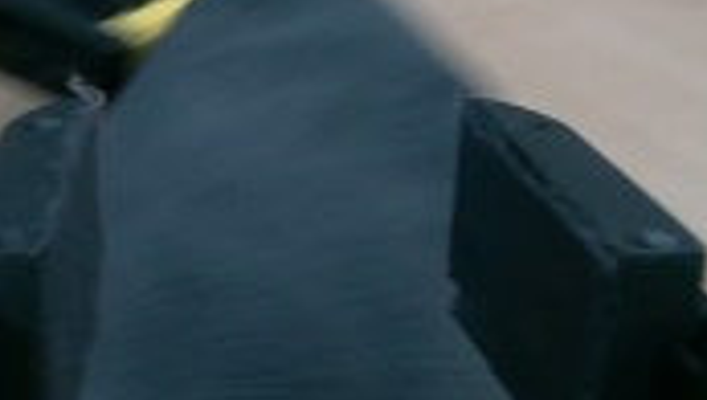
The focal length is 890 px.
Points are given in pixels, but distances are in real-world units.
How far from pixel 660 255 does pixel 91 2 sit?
18.0 centimetres

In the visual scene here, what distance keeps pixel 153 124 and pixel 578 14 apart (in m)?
0.145

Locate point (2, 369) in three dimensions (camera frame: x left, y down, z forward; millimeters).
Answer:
(29, 14, 70)

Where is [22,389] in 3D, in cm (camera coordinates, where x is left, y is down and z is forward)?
(2.7, 1.6, 7.1)

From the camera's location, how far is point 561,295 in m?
0.082

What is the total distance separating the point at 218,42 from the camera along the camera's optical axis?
8.96 inches

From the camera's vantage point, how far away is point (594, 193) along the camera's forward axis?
8.4cm

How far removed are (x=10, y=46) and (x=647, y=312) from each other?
17.1cm

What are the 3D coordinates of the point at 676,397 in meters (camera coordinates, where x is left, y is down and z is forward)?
(-0.025, 0.016, 0.079)

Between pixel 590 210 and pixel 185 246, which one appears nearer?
pixel 590 210

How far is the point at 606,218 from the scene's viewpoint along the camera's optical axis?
80 mm

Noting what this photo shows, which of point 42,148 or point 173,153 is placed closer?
point 42,148

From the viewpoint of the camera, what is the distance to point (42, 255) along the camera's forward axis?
0.228ft

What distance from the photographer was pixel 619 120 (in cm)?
26.2

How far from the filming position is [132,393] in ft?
0.616

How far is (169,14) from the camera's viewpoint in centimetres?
22.9

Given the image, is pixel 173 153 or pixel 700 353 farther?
pixel 173 153

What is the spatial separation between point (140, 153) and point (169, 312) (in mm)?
41

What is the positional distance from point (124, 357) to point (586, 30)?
0.175m

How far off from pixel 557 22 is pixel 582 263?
0.221 metres

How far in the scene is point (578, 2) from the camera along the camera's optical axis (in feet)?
0.955
